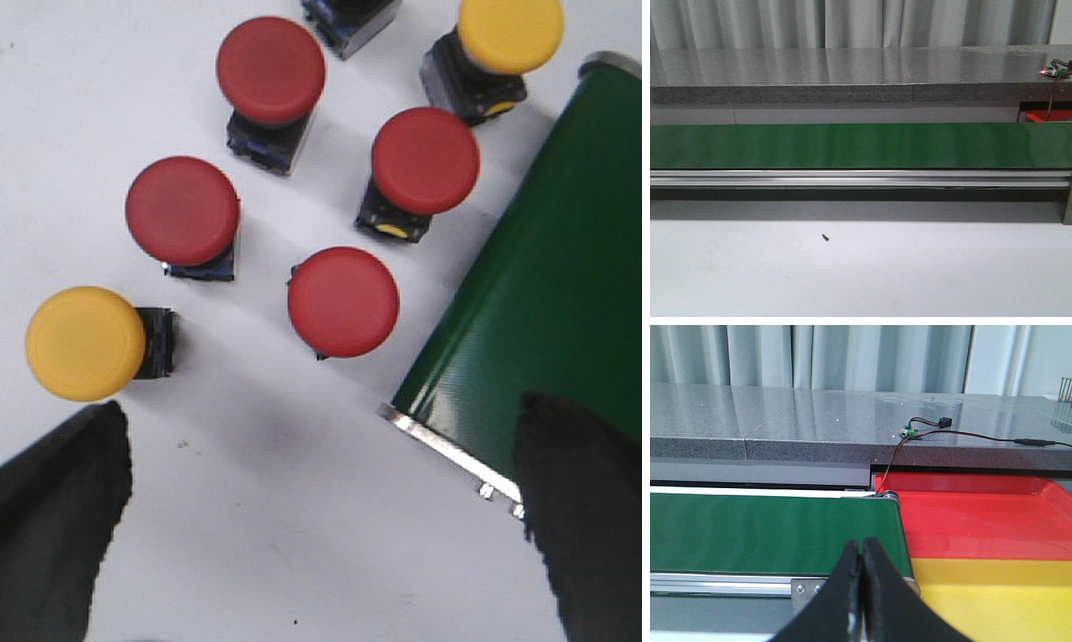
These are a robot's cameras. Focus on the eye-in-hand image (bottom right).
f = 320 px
1. do i go right to grab the yellow tray at (992, 596)? Reply YES or NO.
YES.
2. gripper pushed 400 millimetres where it points... still short of the yellow tray at (992, 596)? Reply YES or NO.
NO.
